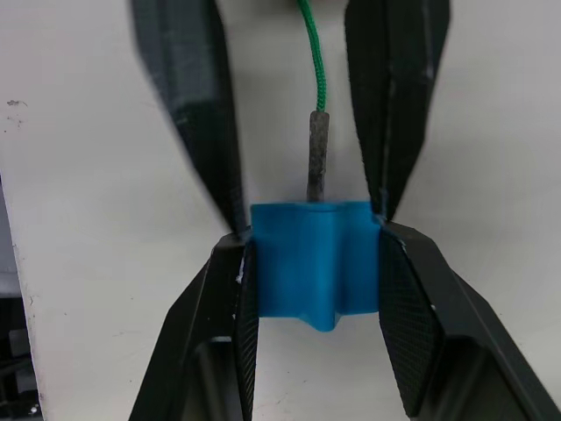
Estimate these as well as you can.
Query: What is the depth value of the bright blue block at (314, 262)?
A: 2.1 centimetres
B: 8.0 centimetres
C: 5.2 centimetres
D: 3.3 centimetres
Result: B: 8.0 centimetres
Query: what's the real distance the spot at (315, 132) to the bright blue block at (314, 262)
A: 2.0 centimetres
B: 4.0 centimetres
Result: B: 4.0 centimetres
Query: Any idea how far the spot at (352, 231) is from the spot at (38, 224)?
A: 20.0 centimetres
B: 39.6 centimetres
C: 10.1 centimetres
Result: C: 10.1 centimetres
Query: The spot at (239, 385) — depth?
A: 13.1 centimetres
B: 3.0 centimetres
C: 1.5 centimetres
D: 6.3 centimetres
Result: D: 6.3 centimetres
